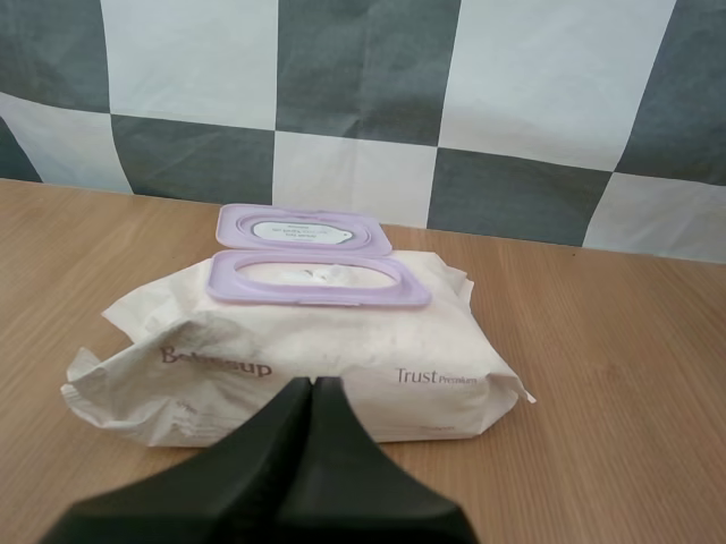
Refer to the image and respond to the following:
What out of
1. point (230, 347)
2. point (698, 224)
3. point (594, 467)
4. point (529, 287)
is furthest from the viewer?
point (698, 224)

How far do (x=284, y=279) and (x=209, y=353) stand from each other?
2.05 inches

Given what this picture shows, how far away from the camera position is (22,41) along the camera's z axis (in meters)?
0.396

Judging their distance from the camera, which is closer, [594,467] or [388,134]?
[594,467]

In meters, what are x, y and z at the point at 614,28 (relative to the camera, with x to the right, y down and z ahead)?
(0.193, -0.193, 0.338)

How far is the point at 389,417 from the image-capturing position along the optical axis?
9.01 inches

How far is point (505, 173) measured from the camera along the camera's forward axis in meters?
0.410

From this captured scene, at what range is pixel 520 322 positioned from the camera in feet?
1.101

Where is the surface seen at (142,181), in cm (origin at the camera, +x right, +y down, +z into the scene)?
(-23.0, -9.7, 44.9)

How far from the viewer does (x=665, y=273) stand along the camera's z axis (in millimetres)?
407

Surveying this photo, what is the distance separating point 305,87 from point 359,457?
1.289 feet

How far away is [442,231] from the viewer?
43.8cm

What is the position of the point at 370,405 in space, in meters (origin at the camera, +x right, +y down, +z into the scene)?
(0.002, 0.065, 0.222)

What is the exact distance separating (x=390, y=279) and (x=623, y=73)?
0.278 m

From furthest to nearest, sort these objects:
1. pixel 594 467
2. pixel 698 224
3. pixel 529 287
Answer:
pixel 698 224, pixel 529 287, pixel 594 467

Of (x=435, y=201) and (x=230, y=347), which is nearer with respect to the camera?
(x=230, y=347)

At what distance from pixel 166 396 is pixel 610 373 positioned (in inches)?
10.95

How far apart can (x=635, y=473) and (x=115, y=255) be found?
0.398 metres

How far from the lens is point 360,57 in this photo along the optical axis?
388 mm

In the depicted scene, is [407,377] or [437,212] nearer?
[407,377]

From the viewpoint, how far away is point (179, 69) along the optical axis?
1.318 feet

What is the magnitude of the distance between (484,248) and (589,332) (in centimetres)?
12.5

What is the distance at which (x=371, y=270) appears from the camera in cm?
24.2
